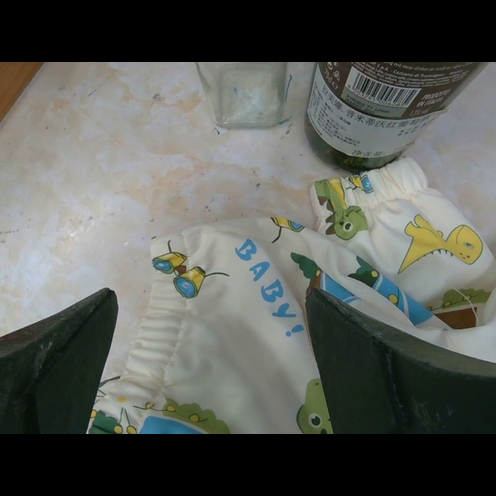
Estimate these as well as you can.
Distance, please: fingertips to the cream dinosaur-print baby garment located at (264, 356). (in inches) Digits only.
2.4
